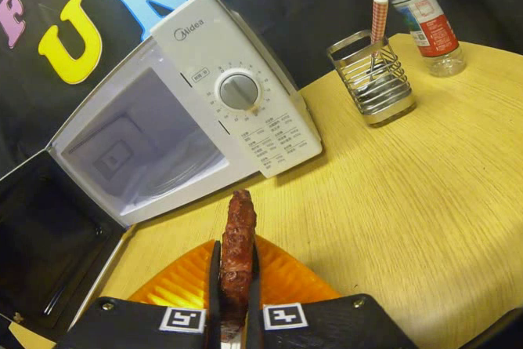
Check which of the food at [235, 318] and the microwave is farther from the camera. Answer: the microwave
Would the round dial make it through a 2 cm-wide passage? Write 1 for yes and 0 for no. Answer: 0
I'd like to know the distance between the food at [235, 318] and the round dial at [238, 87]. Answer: 21.8 cm
